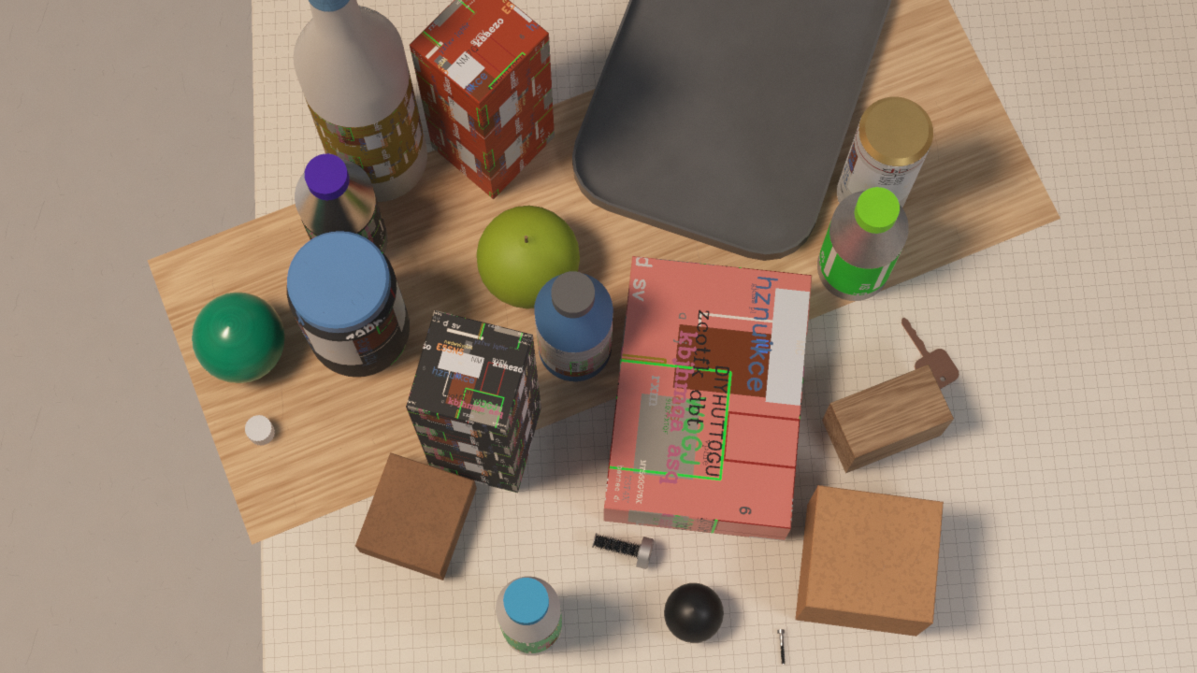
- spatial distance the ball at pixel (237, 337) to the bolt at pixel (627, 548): 0.32 metres
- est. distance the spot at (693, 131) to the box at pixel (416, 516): 0.37 metres
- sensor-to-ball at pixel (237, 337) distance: 1.36 metres
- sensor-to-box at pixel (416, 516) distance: 1.36 metres
